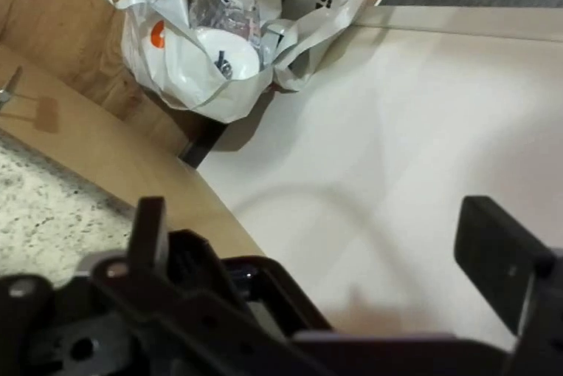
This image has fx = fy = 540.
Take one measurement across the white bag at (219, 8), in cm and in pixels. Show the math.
True size ≈ 36.0 cm
Edges: (115, 6), (356, 12)
Size in pixels = √((356 - 115)² + (12 - 6)²) = 241 px
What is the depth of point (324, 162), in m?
0.807
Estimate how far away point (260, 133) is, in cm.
103.9
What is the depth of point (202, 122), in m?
1.264
